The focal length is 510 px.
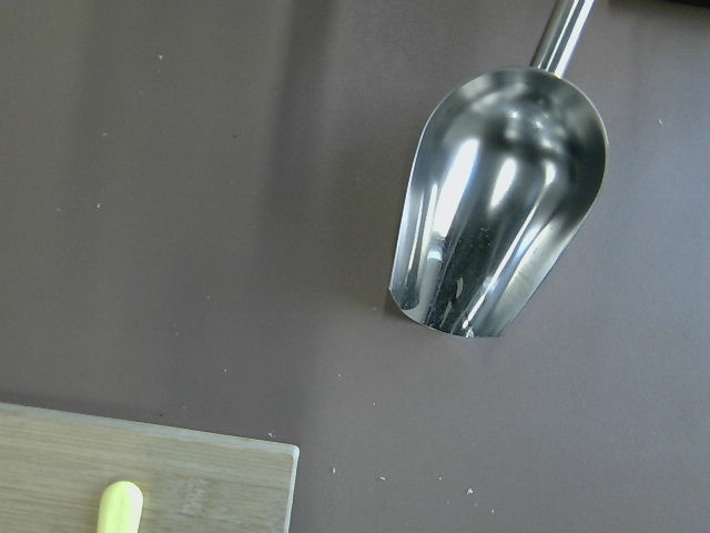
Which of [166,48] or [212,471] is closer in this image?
[212,471]

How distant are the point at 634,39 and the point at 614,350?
0.186 meters

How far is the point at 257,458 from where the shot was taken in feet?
0.944

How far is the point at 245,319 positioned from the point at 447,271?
12.2 cm

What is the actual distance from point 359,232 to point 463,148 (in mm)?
76

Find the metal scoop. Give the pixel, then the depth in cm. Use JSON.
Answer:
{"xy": [499, 221], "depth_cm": 28.0}

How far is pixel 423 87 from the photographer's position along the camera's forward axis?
1.007 feet

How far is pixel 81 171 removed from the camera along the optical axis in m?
0.307

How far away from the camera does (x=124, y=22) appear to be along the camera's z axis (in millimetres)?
308

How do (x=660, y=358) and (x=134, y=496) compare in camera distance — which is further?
(x=660, y=358)

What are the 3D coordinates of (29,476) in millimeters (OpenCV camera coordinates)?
(-184, 119, 287)

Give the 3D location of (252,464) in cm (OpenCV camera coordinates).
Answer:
(-5.8, 11.2, 28.8)

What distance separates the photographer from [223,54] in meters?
0.307

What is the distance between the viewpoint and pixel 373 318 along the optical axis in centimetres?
30.5

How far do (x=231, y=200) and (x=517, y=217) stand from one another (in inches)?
6.49

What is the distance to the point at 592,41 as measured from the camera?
30.6cm

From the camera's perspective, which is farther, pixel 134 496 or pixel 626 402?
pixel 626 402

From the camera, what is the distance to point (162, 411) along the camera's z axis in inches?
11.98
